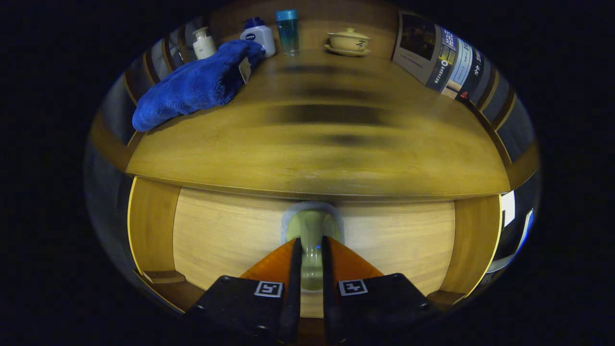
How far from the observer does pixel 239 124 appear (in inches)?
3.98

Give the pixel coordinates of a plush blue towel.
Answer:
(197, 86)

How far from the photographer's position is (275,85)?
12.4cm

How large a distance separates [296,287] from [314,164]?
80 millimetres

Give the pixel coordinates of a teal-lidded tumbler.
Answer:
[287, 31]

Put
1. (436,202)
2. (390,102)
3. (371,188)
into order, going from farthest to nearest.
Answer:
(436,202) > (390,102) > (371,188)

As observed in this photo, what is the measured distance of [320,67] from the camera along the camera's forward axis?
0.480 ft

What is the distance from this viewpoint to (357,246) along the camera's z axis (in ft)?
0.553

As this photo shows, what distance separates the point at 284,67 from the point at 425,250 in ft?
1.138

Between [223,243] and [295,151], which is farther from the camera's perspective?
[223,243]

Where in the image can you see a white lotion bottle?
(259,34)

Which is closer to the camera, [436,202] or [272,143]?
[272,143]

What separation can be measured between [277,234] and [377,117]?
0.177m

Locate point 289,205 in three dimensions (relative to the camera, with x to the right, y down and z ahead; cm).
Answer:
(-2.8, 3.7, 19.0)

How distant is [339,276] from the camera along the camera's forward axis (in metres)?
0.076

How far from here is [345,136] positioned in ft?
0.303

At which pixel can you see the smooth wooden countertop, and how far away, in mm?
[317, 144], 90 mm

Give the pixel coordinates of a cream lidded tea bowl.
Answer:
[349,41]

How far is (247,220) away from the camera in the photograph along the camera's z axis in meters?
0.187

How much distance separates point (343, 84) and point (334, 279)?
0.178m

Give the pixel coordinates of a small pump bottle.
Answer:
[203, 43]

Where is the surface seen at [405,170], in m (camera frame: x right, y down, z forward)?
(0.055, -0.006, 0.081)

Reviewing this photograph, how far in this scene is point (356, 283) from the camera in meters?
0.061
